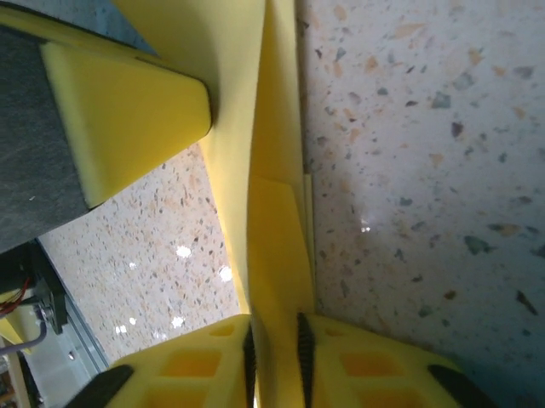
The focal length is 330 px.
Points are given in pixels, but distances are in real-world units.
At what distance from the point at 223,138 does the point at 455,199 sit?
61 millimetres

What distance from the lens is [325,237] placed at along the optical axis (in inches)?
3.29

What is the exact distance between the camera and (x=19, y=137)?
66 millimetres

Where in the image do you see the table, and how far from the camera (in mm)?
(409, 170), 65 mm

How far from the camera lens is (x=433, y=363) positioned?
64mm

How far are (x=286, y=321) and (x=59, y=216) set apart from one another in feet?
0.201

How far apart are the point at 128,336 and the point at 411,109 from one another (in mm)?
216

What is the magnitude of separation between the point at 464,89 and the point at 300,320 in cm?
6.4

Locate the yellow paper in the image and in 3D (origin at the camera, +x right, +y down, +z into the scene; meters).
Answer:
[272,212], at (0.000, 0.001, 0.086)

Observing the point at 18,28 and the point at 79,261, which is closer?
the point at 18,28

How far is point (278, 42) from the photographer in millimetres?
76

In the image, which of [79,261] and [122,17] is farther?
[79,261]

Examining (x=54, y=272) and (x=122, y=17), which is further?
(x=54, y=272)

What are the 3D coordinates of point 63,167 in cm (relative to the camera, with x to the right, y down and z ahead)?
(-4.5, -0.9, 7.0)

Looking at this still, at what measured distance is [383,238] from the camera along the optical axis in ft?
0.238

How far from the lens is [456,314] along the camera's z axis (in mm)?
65

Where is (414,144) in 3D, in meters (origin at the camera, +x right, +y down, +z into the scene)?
(0.027, -0.012, 0.064)

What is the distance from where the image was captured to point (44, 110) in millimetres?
65

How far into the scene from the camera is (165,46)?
10.3 cm
